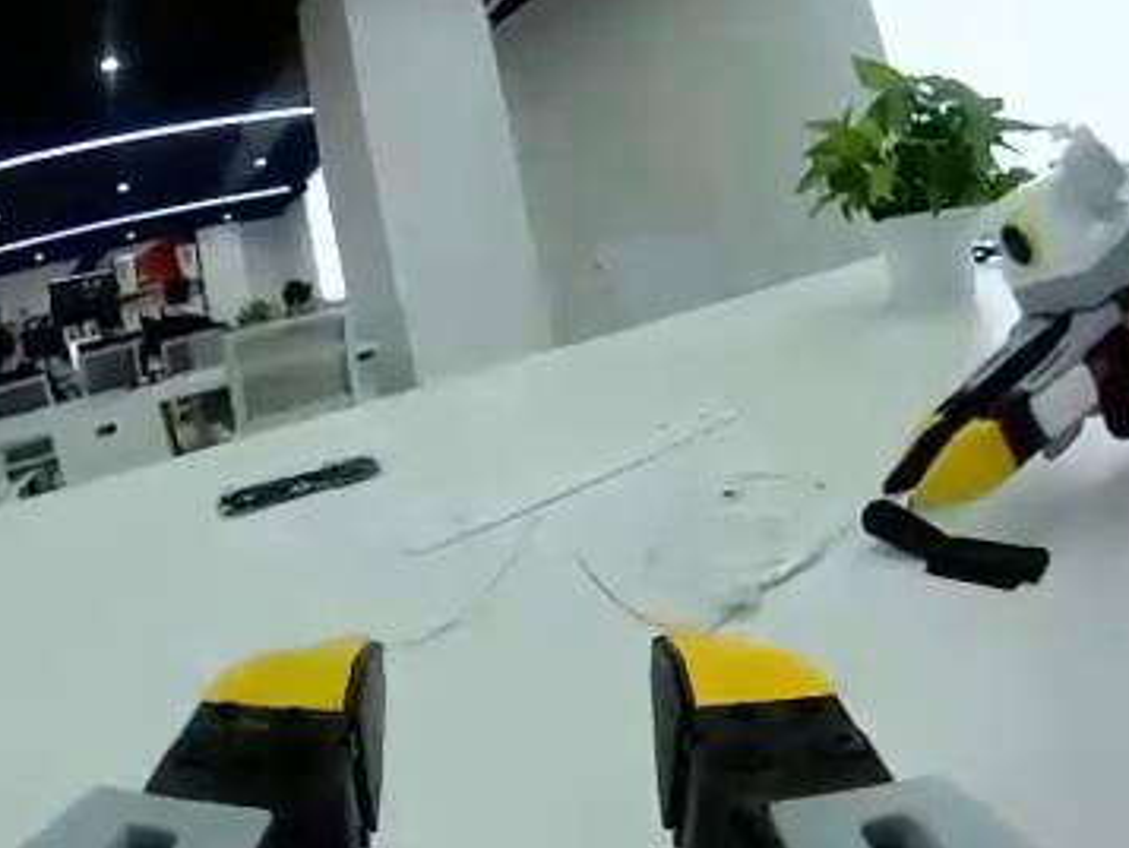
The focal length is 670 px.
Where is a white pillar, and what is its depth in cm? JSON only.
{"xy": [396, 39], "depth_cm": 272.6}
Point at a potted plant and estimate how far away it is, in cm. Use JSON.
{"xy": [909, 159], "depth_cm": 75.0}
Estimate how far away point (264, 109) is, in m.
4.456
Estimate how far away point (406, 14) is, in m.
2.752
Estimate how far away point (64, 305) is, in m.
3.823
